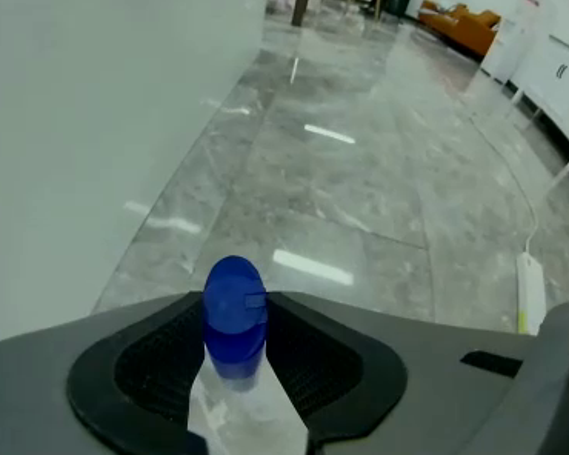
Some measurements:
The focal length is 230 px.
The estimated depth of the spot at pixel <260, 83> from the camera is 0.66 m.
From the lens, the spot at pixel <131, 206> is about 0.29 m away.
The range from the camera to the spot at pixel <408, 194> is 0.53 m.
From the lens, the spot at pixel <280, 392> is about 0.29 m away.
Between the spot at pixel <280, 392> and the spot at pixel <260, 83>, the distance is 0.77 m.
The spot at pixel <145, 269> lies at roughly 0.31 m from the camera.
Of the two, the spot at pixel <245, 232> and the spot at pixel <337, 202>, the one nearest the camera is the spot at pixel <245, 232>.
